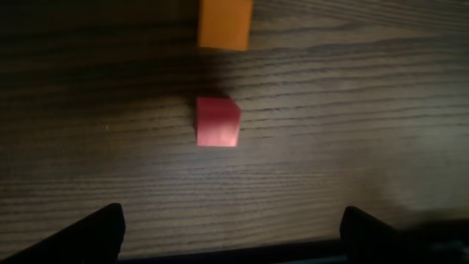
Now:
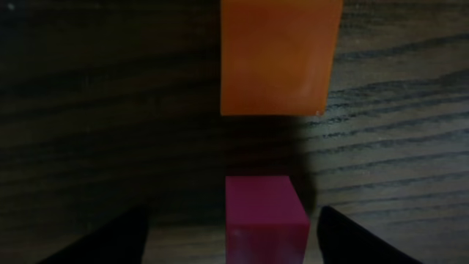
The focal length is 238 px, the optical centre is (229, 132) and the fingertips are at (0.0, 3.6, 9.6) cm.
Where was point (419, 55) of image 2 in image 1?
[297, 35]
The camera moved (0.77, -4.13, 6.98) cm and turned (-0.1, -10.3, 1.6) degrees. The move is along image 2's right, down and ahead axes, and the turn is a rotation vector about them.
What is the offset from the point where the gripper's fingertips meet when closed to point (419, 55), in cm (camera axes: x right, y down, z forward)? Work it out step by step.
Same point in image 1: (297, 35)
Lens distortion: small
Corrected for the turn = (297, 35) rotated by (0.1, 10.3, -1.6) degrees = (343, 25)
Shift in x = 343 - 419 = -76 px
Pixels from centre = 343 - 229 = 114 px
Depth = (focal length * move right - pixels from centre * move ahead) / shift = (238 * 0.77 - 114 * 6.98) / (-76) = (183.26 - 795.72) / (-76) = -612.46 / (-76) = 8.1 cm
Right of the camera = (x - centre x) * depth / focal length = (419 - 229) * 8.1 / 238 = 6.5 cm
Down from the camera = (y - centre y) * depth / focal length = (55 - 132) * 8.1 / 238 = -2.6 cm
From the fingertips = (right, down, depth) - fingertips = (6.5, -2.6, 8.1) - (0.0, 3.6, 9.6) = (6.5, -6.2, -1.5) cm
Between the fingers? no
